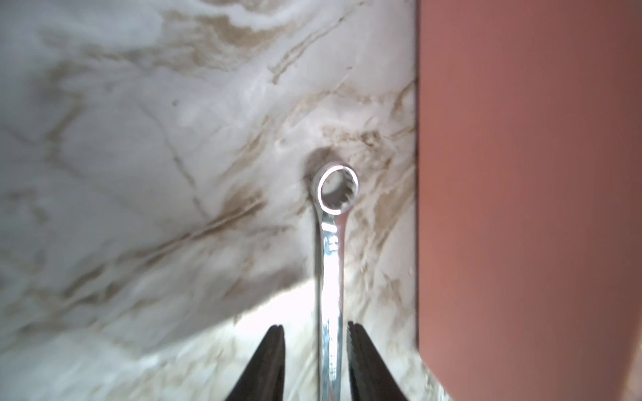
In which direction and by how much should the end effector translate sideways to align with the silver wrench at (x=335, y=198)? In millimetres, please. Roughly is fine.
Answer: 9 mm to the right.
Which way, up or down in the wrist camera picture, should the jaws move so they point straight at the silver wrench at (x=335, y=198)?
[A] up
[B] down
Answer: [A] up
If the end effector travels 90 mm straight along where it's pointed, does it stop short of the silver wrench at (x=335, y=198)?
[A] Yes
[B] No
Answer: [B] No
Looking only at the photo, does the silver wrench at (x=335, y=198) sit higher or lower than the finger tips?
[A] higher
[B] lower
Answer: [A] higher
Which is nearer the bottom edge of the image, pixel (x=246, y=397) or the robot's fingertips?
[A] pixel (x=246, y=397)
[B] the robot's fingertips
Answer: [A] pixel (x=246, y=397)
